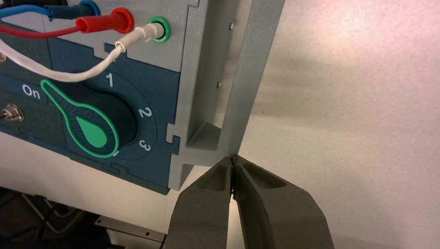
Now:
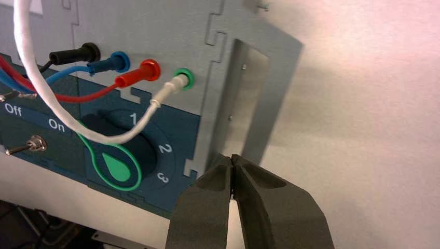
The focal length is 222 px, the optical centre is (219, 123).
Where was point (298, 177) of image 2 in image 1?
[298, 151]
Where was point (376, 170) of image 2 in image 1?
[381, 141]
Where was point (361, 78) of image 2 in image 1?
[365, 39]
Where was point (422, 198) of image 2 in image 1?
[429, 170]
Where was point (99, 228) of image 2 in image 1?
[98, 211]
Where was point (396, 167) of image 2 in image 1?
[403, 137]
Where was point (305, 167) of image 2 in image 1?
[305, 141]
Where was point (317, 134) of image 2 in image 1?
[317, 104]
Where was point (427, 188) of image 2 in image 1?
[436, 158]
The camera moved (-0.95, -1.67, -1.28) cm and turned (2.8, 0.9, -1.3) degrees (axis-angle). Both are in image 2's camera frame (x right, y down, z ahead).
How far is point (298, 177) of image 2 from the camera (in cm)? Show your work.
Same point in image 1: (298, 151)
Lens distortion: small
Without the rotation = (298, 151) rotated by (-2.8, -0.9, 1.3) degrees = (294, 164)
Disparity in y = 164 - 177 = -13 px
Pixels from centre = 164 - 123 = 41 px
Depth = (focal length * move down - pixels from centre * move ahead) / disparity = (222 * (-1.67) - 41 * (-1.28)) / (-13) = (-370.74 - (-52.48)) / (-13) = -318.26 / (-13) = 24.5 cm
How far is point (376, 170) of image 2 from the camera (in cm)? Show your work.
Same point in image 1: (381, 141)
Lens distortion: small
Without the rotation = (381, 141) rotated by (-2.8, -0.9, 1.3) degrees = (376, 155)
Disparity in y = 155 - 170 = -15 px
Pixels from centre = 155 - 123 = 32 px
Depth = (focal length * move down - pixels from centre * move ahead) / disparity = (222 * (-1.67) - 32 * (-1.28)) / (-15) = (-370.74 - (-40.96)) / (-15) = -329.78 / (-15) = 22.0 cm
